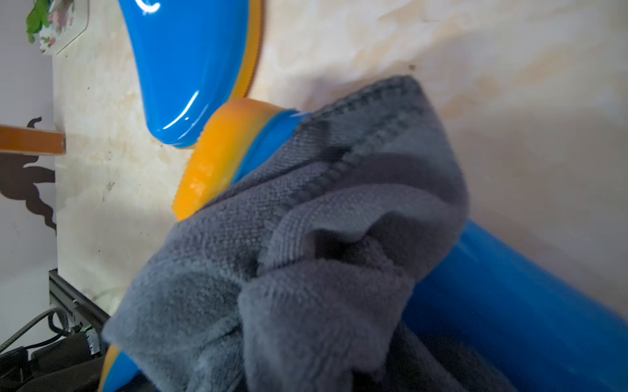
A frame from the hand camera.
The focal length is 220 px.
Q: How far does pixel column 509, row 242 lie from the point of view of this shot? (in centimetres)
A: The depth is 9.6 centimetres.
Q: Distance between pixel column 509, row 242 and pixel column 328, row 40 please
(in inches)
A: About 5.5 inches, straight-line.
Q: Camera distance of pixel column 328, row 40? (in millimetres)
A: Estimated at 138 millimetres.
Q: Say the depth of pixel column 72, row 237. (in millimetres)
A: Around 427 millimetres.
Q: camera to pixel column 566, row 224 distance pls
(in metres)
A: I'd say 0.087 metres.
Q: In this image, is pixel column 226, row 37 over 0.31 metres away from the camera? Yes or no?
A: No.
